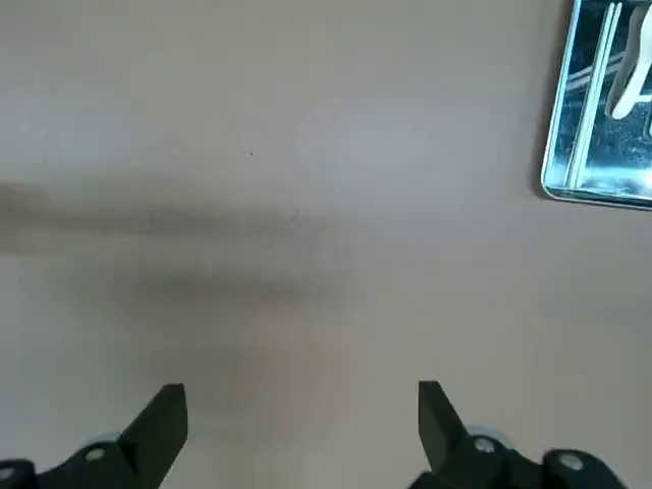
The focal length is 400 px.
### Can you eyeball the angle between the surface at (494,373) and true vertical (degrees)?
90 deg

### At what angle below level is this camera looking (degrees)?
82 deg

